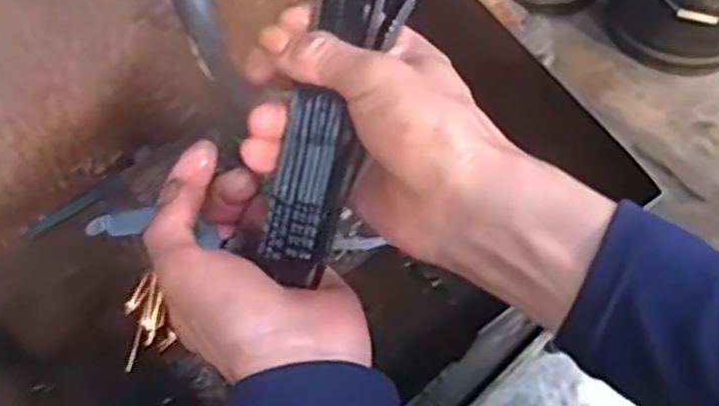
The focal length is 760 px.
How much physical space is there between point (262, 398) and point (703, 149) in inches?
61.90

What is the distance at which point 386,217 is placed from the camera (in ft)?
1.049

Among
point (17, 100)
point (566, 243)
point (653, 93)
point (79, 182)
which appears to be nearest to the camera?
point (566, 243)

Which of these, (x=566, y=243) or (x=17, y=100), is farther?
(x=17, y=100)

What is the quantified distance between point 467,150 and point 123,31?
27.3 centimetres

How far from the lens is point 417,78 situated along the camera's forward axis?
12.31 inches

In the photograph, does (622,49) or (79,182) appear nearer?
(79,182)

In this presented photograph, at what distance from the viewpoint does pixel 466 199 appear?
298 mm

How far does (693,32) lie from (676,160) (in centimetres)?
33.3

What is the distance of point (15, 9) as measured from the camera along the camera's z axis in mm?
419

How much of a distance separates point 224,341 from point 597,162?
1.007ft

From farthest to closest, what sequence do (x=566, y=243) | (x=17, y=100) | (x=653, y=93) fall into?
(x=653, y=93) > (x=17, y=100) > (x=566, y=243)

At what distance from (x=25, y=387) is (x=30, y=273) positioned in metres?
0.097

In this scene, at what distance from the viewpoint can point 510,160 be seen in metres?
0.299

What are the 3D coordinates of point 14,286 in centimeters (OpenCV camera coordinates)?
(-24.4, 5.9, 53.9)

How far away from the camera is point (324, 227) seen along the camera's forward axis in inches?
14.29

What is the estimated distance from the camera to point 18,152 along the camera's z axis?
44.0 centimetres

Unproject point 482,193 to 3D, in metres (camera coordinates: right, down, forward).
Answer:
(0.048, -0.004, 0.295)

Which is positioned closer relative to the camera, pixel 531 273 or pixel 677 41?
pixel 531 273

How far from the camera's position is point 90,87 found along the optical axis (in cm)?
46.4

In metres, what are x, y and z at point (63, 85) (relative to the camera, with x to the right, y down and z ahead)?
(-0.178, -0.071, 0.450)

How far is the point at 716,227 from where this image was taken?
1.534 metres

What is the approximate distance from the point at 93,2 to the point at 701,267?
36.2cm
